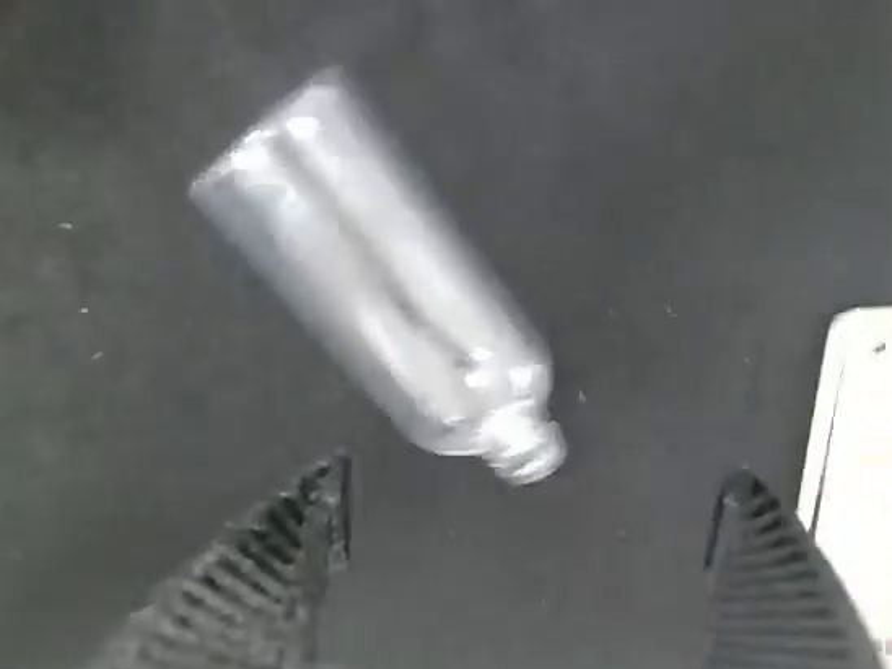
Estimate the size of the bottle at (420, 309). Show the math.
True span ≈ 12.6 cm
Opposite edges: (256, 125), (558, 465)
Span in the image = √((558 − 256)² + (465 − 125)²) = 455 px
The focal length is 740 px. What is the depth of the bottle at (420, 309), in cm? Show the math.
Depth = focal length × true span / span in the image = 740 × 12.6 / 455 = 20.5 cm
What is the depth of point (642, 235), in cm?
20.6
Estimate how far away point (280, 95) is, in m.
0.181
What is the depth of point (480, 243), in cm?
20.0
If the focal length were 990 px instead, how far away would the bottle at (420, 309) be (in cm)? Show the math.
Depth = focal length × true span / span in the image = 990 × 12.6 / 455 = 27.4 cm
